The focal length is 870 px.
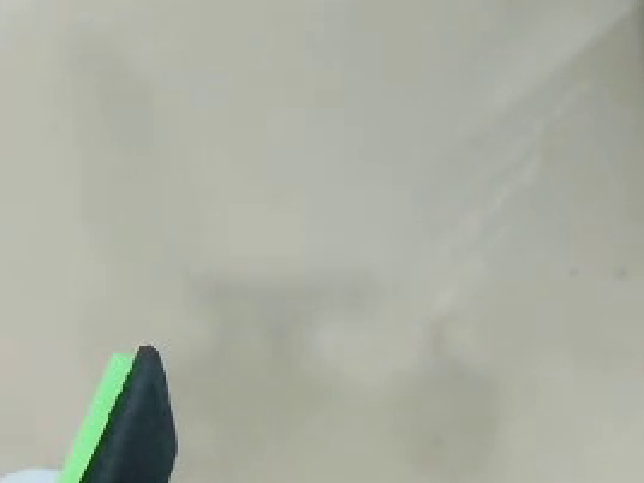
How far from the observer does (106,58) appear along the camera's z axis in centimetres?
42.1

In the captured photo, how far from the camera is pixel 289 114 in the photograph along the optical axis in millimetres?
424

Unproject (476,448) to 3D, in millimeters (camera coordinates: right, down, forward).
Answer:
(73, 102, 415)

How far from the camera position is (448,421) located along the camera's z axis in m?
0.415

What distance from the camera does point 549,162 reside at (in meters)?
0.428

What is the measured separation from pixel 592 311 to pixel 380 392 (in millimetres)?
113

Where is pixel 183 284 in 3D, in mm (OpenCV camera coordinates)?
(-66, 21, 413)

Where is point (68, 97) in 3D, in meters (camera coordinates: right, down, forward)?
(-0.127, -0.069, 0.418)

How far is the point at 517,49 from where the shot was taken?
17.04 inches

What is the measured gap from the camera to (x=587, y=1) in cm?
43.8

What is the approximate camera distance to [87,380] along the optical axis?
0.407m

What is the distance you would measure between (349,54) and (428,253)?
10.7cm

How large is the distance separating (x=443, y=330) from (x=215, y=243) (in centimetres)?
11.7

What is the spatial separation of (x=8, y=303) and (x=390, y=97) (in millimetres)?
214

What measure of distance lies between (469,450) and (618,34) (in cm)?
23.0

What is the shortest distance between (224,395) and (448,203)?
14.3 centimetres

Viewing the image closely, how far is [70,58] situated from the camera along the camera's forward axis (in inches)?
16.53

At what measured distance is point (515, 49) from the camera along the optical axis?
0.433 m
